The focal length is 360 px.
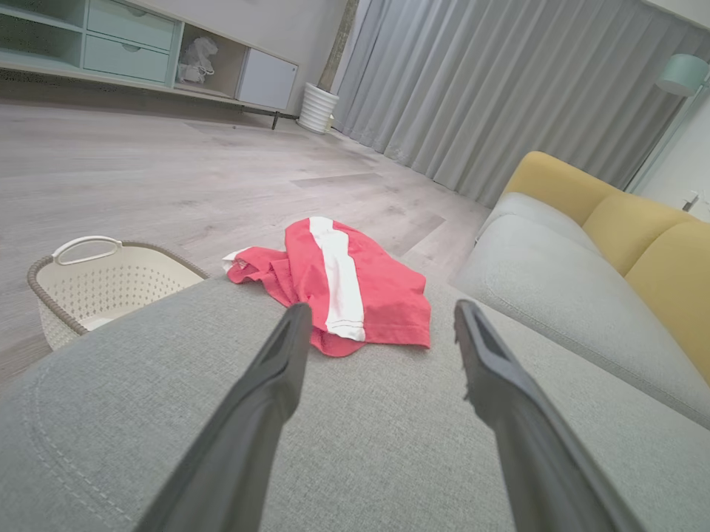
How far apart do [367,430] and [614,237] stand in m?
2.08

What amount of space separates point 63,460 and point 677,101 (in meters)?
4.25

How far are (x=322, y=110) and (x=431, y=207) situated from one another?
58.48 inches

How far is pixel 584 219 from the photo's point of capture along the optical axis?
8.391 ft

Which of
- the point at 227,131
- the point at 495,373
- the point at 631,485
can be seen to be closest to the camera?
the point at 495,373

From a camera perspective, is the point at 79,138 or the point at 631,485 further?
the point at 79,138

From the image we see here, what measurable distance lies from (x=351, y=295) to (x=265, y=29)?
2.99m

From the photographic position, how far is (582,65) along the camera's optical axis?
3095mm

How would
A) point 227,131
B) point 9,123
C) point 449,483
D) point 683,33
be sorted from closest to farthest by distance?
point 449,483 < point 9,123 < point 227,131 < point 683,33

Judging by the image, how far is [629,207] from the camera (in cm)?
185.7

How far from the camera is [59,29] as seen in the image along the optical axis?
1.49 meters

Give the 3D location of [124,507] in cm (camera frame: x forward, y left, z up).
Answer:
(17.6, 11.4, -12.0)

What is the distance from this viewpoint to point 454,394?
0.30 m

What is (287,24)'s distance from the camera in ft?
9.35

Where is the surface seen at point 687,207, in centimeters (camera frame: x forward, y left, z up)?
(188.9, -188.4, 33.5)

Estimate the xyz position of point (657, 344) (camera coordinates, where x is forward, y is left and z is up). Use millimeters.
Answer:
(706, -643, -167)

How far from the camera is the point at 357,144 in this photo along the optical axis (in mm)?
3824

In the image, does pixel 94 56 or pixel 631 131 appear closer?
pixel 94 56

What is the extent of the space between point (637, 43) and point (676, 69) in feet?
2.19

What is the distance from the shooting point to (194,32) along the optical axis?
2.15 meters

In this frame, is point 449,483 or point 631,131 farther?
point 631,131

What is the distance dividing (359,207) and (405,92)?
2342 millimetres

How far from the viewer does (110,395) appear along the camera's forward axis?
22.6 centimetres
